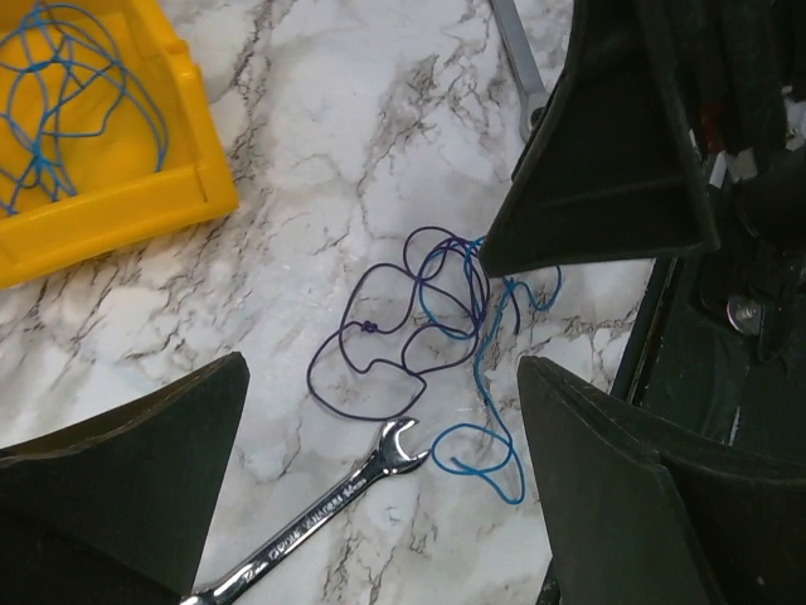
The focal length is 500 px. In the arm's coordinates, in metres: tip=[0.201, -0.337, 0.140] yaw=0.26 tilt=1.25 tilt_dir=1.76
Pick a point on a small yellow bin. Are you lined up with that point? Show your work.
Small yellow bin: at (124, 204)
Spot straight below the gripper: (347, 425)
Offset right in the picture ~ -0.114 m
Offset up in the picture ~ 0.093 m
Picture right, in the arm's axes = (cos(yaw), sin(yaw)) = (cos(0.26), sin(0.26)) = (0.966, 0.257)
Picture up, in the arm's axes = (-sin(yaw), cos(yaw)) = (-0.257, 0.966)
Move = offset right * picture right + offset up * picture up = -0.114 * (0.966, 0.257) + 0.093 * (-0.257, 0.966) = (-0.134, 0.061) m
Target = tip + move = (0.201, -0.337) + (-0.134, 0.061) = (0.067, -0.276) m
Distance to move = sqrt((-0.134)**2 + 0.061**2) = 0.147 m
Lined up (within 0.02 m)? 0.147 >= 0.02, so no
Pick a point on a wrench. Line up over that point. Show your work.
Wrench: at (387, 460)
Spot straight below the gripper: (347, 425)
Offset right in the picture ~ 0.021 m
Offset up in the picture ~ -0.018 m
Picture right, in the arm's axes = (cos(yaw), sin(yaw)) = (cos(0.26), sin(0.26)) = (0.966, 0.257)
Picture up, in the arm's axes = (-sin(yaw), cos(yaw)) = (-0.257, 0.966)
Move = offset right * picture right + offset up * picture up = 0.021 * (0.966, 0.257) + (-0.018) * (-0.257, 0.966) = (0.025, -0.012) m
Target = tip + move = (0.201, -0.337) + (0.025, -0.012) = (0.226, -0.349) m
Distance to move = sqrt(0.025**2 + (-0.012)**2) = 0.028 m
Lined up before the move (within 0.02 m)? 0.028 >= 0.02, so no
